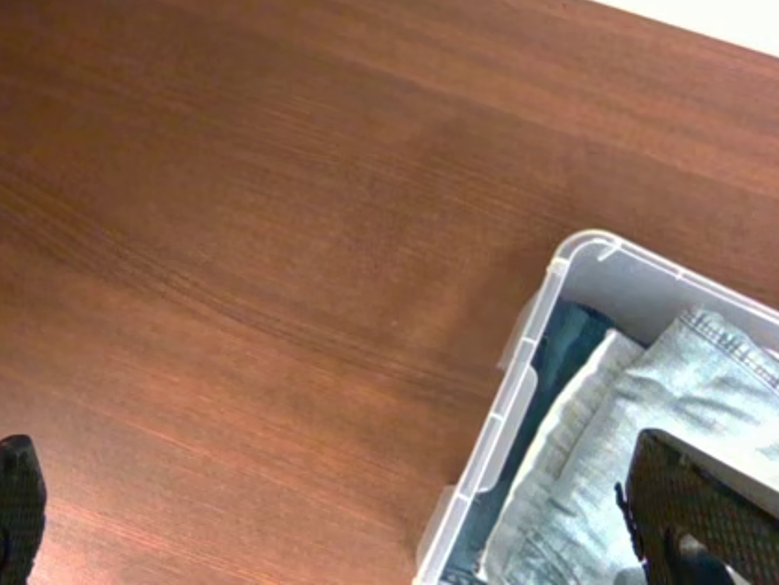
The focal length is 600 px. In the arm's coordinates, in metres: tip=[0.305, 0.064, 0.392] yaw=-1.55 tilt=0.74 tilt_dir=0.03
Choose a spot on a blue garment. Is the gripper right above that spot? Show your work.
Blue garment: pixel (707, 390)
Going straight down, the gripper lands at: (341, 437)
Gap right in the picture: about 0.231 m
Gap up in the picture: about 0.032 m
Picture right, in the arm's axes = (cos(yaw), sin(yaw)) = (cos(-1.55), sin(-1.55)) = (0.021, -1.000)
Picture up, in the arm's axes = (-sin(yaw), cos(yaw)) = (1.000, 0.021)
Move = gap right * picture right + gap up * picture up = 0.231 * (0.021, -1.000) + 0.032 * (1.000, 0.021) = (0.037, -0.230) m
Goal = tip + move = (0.305, 0.064) + (0.037, -0.230) = (0.342, -0.166) m
Distance to move = sqrt(0.037^2 + (-0.230)^2) = 0.233 m
Lined up (within 0.02 m)? 0.233 >= 0.02, so no
